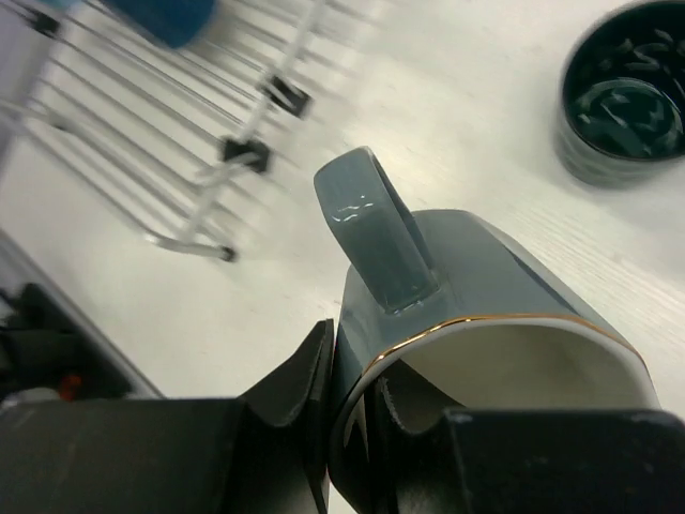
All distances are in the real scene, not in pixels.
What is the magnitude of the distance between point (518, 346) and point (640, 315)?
0.22 m

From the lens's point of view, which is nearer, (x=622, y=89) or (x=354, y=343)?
(x=354, y=343)

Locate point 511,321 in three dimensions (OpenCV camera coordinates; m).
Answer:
(0.031, 0.011, 0.081)

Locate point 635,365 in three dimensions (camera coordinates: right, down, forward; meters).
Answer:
(0.060, 0.022, 0.088)

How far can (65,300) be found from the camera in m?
0.49

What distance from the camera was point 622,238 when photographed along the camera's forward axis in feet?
0.96

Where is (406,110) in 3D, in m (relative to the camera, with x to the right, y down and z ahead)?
(0.046, -0.129, 0.353)

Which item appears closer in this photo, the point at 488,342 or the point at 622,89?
the point at 488,342

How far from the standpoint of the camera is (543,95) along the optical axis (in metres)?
0.32

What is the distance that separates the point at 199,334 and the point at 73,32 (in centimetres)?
40.9

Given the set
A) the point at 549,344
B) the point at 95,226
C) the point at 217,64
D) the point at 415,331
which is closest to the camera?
the point at 415,331

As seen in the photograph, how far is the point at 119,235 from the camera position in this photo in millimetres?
467

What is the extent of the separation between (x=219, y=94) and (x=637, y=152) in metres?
0.37

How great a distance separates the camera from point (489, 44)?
1.086 ft

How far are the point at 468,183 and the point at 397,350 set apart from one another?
275 millimetres

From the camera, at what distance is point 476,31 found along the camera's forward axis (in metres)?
0.34

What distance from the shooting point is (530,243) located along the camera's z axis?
314mm

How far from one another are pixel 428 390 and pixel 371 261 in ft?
0.09

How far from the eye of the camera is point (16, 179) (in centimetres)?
53.7

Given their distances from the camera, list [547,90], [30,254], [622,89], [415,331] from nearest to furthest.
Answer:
1. [415,331]
2. [622,89]
3. [547,90]
4. [30,254]

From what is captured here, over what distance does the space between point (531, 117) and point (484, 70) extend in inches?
2.15

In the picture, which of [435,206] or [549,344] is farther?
[435,206]

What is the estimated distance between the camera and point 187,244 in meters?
0.34
